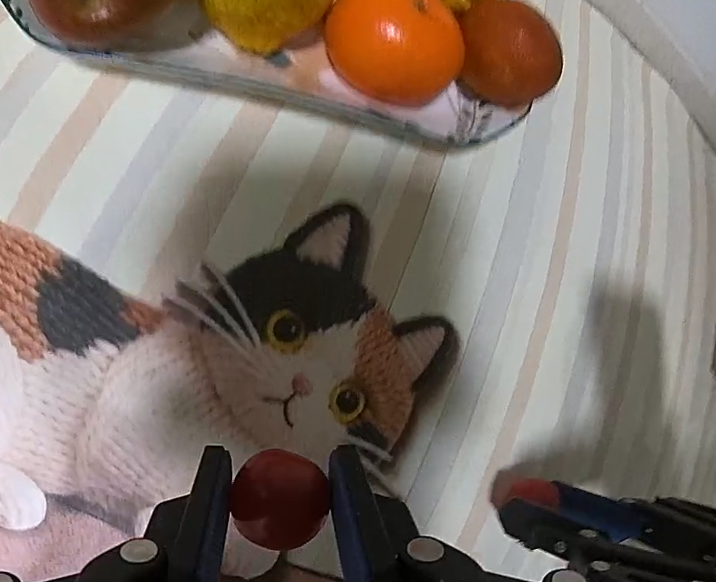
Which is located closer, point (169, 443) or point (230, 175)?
point (169, 443)

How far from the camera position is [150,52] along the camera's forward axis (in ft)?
0.534

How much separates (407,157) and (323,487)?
0.163 m

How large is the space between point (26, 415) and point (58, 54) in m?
0.155

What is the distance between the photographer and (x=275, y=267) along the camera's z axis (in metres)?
0.188

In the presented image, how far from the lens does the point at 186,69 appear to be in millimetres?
169

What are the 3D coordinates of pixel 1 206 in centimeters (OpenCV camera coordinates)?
(-13.5, -3.6, 14.6)

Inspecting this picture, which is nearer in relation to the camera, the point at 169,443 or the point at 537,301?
the point at 169,443

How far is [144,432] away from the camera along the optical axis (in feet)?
0.518

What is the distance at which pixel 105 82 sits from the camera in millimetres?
170

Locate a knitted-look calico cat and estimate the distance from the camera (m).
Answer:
(86,382), 0.152 m

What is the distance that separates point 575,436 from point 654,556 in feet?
0.387

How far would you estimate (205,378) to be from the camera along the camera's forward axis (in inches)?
6.70

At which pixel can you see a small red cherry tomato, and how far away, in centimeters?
(279, 499), 10.3 centimeters

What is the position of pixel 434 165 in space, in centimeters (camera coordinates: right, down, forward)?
(3.9, -6.1, 22.9)

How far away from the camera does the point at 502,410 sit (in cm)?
22.5

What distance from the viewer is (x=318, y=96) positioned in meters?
0.188

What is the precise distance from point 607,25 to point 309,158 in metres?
0.349

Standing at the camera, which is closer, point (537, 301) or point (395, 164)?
point (395, 164)

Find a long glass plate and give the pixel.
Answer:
(430, 127)
